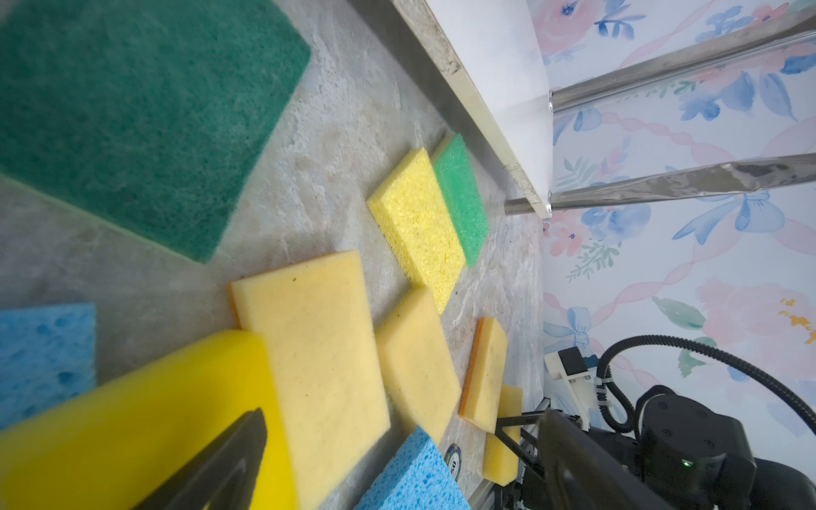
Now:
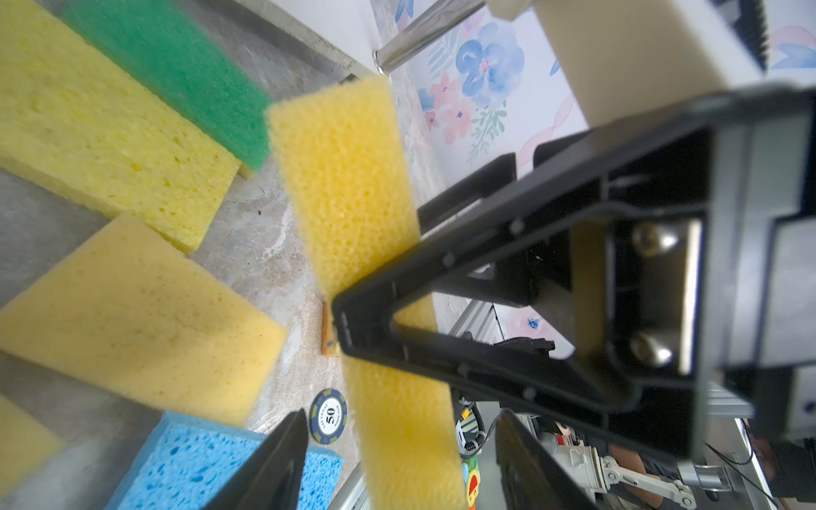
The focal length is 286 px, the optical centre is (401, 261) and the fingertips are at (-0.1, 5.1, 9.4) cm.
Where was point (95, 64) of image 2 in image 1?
[436, 194]
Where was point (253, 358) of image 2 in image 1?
[446, 404]
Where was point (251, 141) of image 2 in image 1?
[473, 246]
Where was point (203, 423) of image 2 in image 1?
[432, 443]
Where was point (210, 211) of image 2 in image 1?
[449, 291]
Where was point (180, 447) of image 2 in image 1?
[428, 456]
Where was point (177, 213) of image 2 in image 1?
[440, 290]
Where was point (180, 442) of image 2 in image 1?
[429, 452]
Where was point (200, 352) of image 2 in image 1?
[432, 391]
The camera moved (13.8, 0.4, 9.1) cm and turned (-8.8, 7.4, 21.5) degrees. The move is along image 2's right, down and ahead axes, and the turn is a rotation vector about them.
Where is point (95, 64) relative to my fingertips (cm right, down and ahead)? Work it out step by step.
Match in image 1: (436, 194)
Lens distortion: small
Corrected for the turn = (436, 194) rotated by (8.8, -7.4, -21.5) degrees = (364, 145)
Shift in x = 364 - 95 = 269 px
Pixels from centre = 364 - 401 = -37 px
Depth = (focal length * move right - pixels from centre * move ahead) / shift = (286 * 13.8 - (-37) * 9.1) / 269 = (3946.8 - (-336.7)) / 269 = 4283.5 / 269 = 15.9 cm
Right of the camera: about -17.0 cm
Down from the camera: about -10.3 cm
From the fingertips = (right, down, depth) - fingertips = (-17.0, -10.3, 15.9) - (-0.1, 5.1, 9.4) = (-16.9, -15.4, 6.5) cm
Is that point where the fingertips would close? no
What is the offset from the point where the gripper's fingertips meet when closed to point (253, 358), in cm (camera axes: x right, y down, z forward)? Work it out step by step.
Match in image 1: (446, 404)
Lens distortion: small
Corrected for the turn = (446, 404) rotated by (8.8, -7.4, -21.5) degrees = (446, 334)
Shift in x = 446 - 253 = 193 px
Pixels from centre = 446 - 401 = 45 px
Depth = (focal length * move right - pixels from centre * move ahead) / shift = (286 * 13.8 - 45 * 9.1) / 193 = (3946.8 - 409.5) / 193 = 3537.3 / 193 = 18.3 cm
Right of the camera: about -9.5 cm
Down from the camera: about 5.7 cm
From the fingertips = (right, down, depth) - fingertips = (-9.5, 5.7, 18.3) - (-0.1, 5.1, 9.4) = (-9.4, 0.6, 8.9) cm
Is that point where the fingertips would close? no
